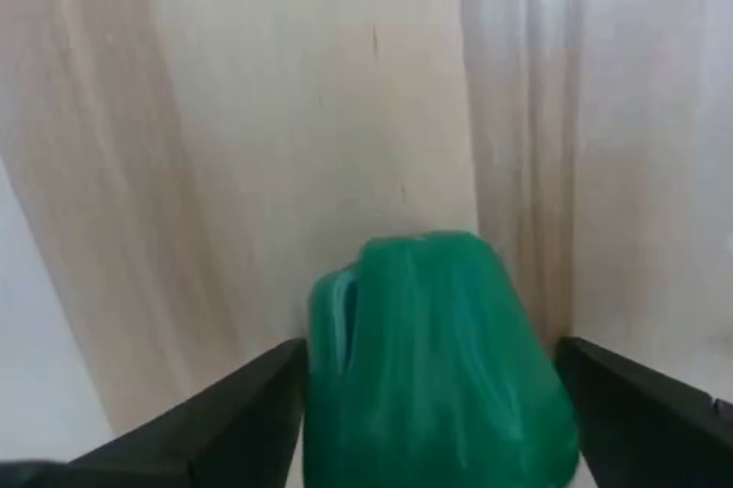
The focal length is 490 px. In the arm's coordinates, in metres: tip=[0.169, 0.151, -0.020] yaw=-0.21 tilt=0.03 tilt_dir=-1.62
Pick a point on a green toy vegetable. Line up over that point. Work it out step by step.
Green toy vegetable: pixel (436, 394)
Where the gripper would land: (432, 357)
Error right in the image: about -0.002 m
Error up in the image: about 0.010 m, ignoring height (the point only appears below the landing spot because of the viewpoint)
Image right, in the arm's axes = (cos(yaw), sin(yaw)) = (cos(-0.21), sin(-0.21)) = (0.978, -0.208)
Image up, in the arm's axes = (-sin(yaw), cos(yaw)) = (0.208, 0.978)
Move = error right * image right + error up * image up = -0.002 * (0.978, -0.208) + 0.010 * (0.208, 0.978) = (0.000, 0.010) m
Goal = tip + move = (0.169, 0.151) + (0.000, 0.010) = (0.169, 0.161) m
Length of the move = sqrt(0.000^2 + 0.010^2) = 0.010 m
Lined up to begin with (within 0.02 m)? 0.010 < 0.02, so yes
